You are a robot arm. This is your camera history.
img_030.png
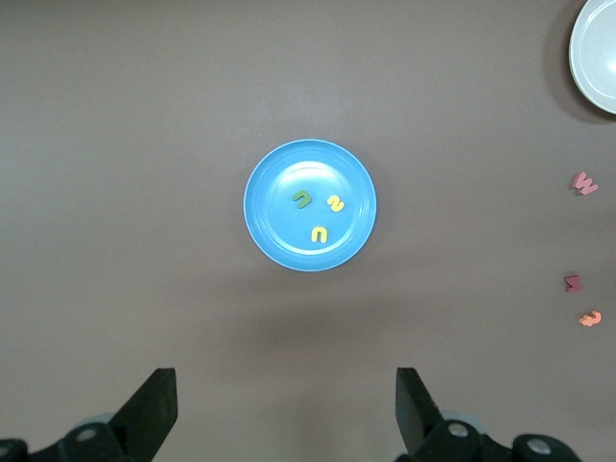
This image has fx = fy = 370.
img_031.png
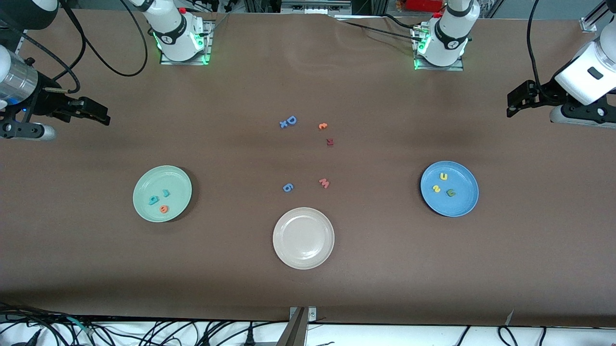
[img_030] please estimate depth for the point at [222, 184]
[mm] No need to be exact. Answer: 575 mm from the camera.
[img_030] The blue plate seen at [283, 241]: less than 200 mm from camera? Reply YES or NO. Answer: NO.
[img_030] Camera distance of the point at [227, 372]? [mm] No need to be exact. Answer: 618 mm from the camera.
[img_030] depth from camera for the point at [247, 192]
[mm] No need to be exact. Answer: Roughly 554 mm from the viewpoint.
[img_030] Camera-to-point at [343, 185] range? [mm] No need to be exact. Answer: The camera is 567 mm from the point at [343, 185].
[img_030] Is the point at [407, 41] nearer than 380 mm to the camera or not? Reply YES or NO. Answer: NO.
